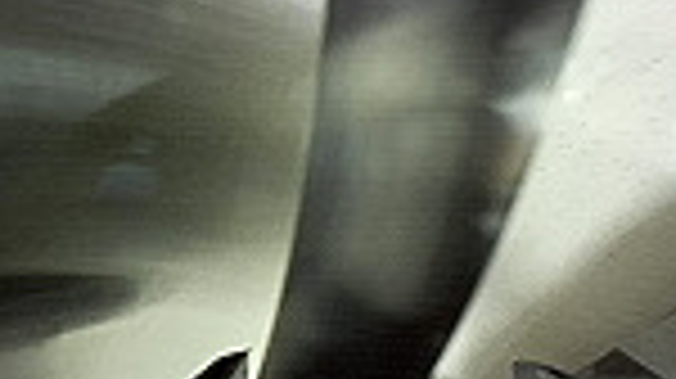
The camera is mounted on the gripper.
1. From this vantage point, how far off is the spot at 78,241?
roughly 138 millimetres
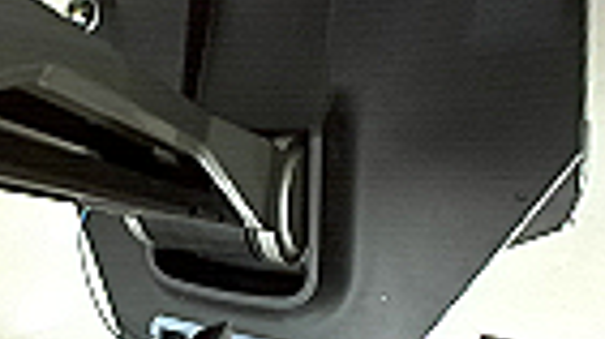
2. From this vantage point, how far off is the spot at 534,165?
roughly 340 millimetres
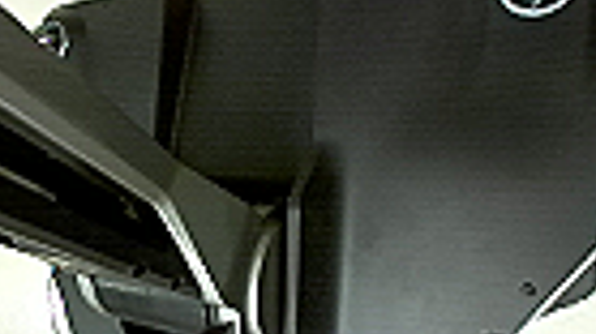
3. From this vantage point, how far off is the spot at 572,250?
roughly 281 millimetres
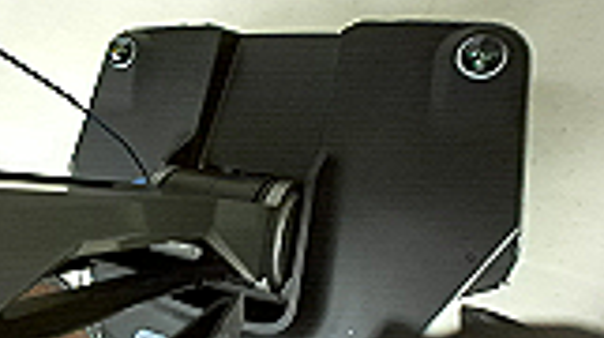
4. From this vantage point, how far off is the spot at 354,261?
roughly 383 millimetres
